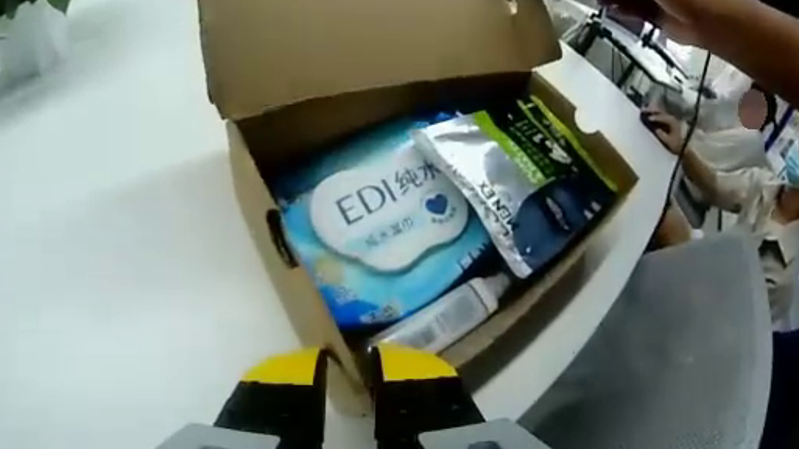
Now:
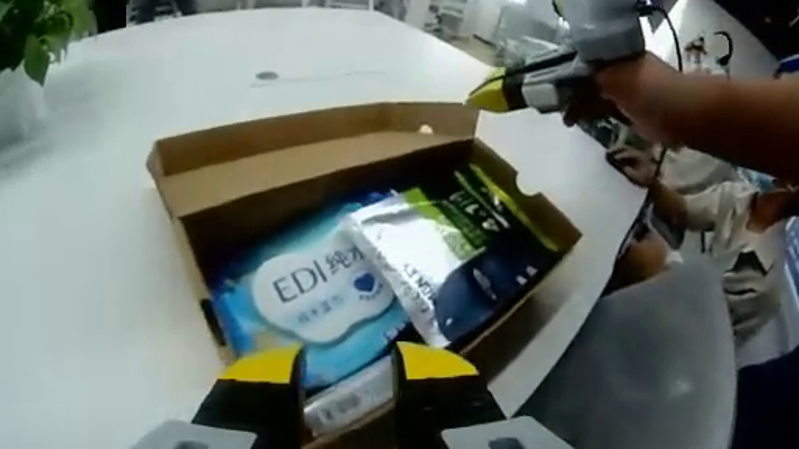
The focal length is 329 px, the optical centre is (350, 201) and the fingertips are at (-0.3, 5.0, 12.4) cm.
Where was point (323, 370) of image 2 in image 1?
[392, 302]
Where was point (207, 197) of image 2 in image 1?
[268, 99]
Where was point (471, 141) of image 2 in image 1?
[529, 73]
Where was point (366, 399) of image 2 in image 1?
[441, 335]
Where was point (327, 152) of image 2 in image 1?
[394, 62]
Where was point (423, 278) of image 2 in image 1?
[501, 201]
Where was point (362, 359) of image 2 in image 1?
[435, 289]
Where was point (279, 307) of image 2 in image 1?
[343, 230]
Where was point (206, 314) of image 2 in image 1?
[271, 229]
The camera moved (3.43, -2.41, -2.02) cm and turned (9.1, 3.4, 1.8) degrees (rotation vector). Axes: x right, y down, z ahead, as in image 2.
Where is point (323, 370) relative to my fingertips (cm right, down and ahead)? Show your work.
Match in image 1: (392, 302)
Lens distortion: too large to triangulate
Depth by eye: about 19.6 cm
Right of the camera: about -1.8 cm
Down from the camera: about 11.1 cm
Offset = (right, down, depth) - fingertips = (-1.8, 11.1, 19.6) - (-0.3, 5.0, 12.4) = (-1.5, 6.1, 7.2) cm
Would the fingertips close on that exact spot? no
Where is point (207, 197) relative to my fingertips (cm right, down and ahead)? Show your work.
Match in image 1: (268, 99)
Lens distortion: too large to triangulate
Depth by eye: about 22.1 cm
Right of the camera: about -10.2 cm
Down from the camera: about -0.3 cm
Offset = (right, down, depth) - fingertips = (-10.2, -0.3, 22.1) - (-0.3, 5.0, 12.4) = (-9.9, -5.3, 9.7) cm
Would the fingertips close on that exact spot? no
